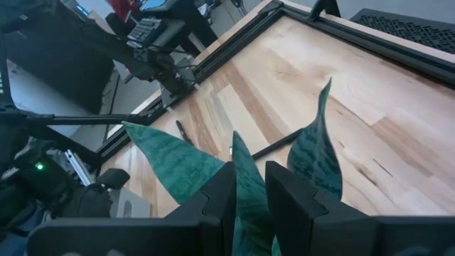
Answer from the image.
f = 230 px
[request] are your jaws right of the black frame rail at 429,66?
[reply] no
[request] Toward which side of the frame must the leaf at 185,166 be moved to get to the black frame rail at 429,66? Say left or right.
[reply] right
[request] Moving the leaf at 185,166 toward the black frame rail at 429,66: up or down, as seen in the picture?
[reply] up
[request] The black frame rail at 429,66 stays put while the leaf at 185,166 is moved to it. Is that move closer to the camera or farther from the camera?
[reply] farther
